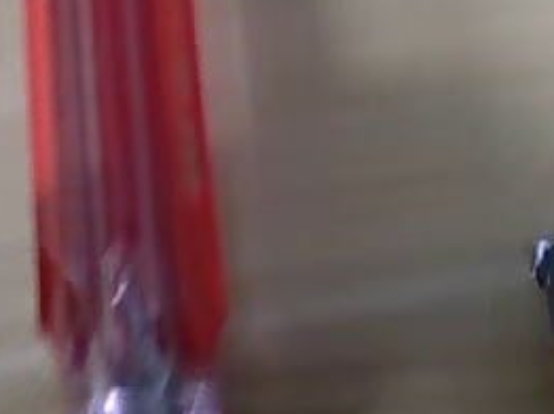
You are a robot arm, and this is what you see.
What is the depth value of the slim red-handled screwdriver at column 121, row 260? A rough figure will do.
10cm from the camera.

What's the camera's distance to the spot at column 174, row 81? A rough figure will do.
Looks like 10cm.

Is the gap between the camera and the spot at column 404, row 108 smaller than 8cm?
No

